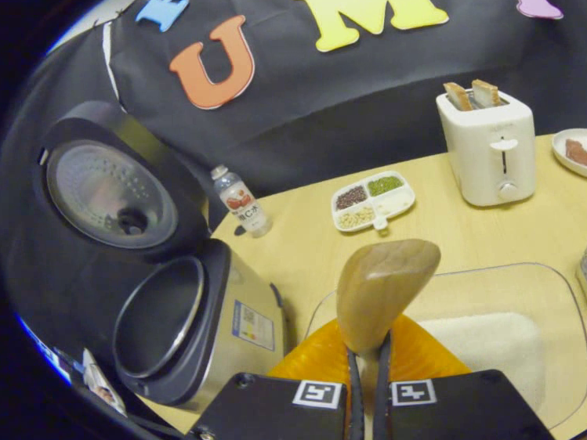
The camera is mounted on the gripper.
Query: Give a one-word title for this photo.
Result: Kitchen
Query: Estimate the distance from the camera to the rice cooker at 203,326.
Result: 16.2 centimeters.
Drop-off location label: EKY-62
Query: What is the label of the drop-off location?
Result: The drop-off location is labelled EKY-62.
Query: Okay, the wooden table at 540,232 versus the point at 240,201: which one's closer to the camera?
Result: The wooden table.
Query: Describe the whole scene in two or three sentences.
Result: A gripper holds a wooden object over a light wooden table. An open rice cooker stands on the left, with a bottle, a divided dish of beans and grains, and a white toaster holding bread further back. Behind the table is a black covering decorated with large colourful letters.
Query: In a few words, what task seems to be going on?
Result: Handling a wooden utensil while preparing food
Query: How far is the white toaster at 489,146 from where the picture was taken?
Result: 23.6 centimeters.
